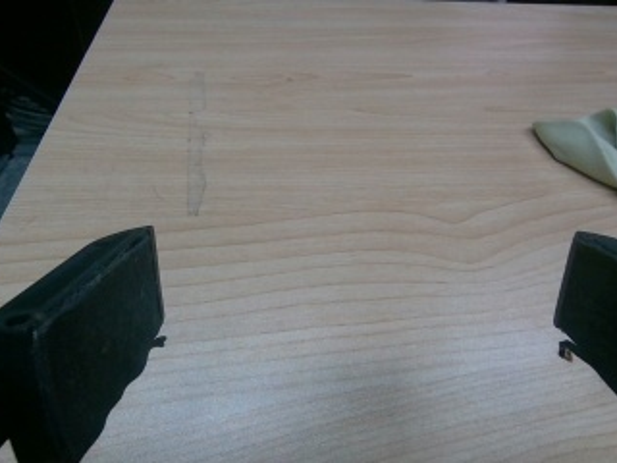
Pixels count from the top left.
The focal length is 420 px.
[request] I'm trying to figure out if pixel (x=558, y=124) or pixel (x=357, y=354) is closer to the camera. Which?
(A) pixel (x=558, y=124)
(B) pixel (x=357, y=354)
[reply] B
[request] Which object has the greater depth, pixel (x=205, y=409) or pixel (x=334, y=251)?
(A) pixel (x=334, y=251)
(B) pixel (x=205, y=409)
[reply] A
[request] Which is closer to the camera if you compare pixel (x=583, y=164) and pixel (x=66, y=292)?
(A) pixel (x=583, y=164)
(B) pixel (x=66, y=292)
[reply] B
